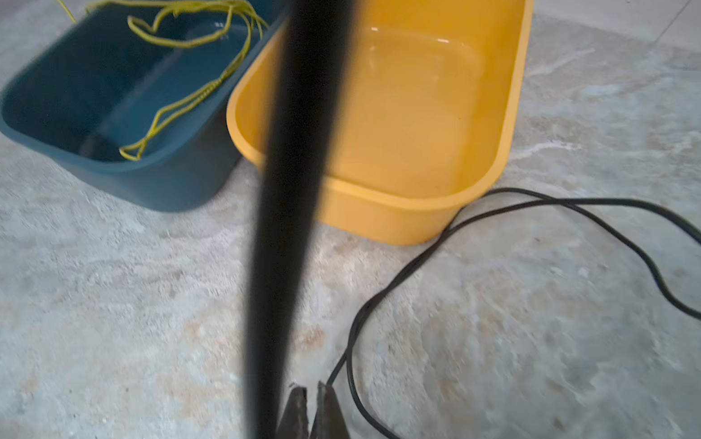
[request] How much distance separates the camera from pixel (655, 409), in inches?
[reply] Close to 6.9in.
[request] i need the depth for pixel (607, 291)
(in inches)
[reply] Roughly 8.1in.
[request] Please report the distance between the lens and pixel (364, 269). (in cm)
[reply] Depth: 20.5cm.
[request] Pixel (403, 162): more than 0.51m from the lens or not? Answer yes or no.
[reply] no
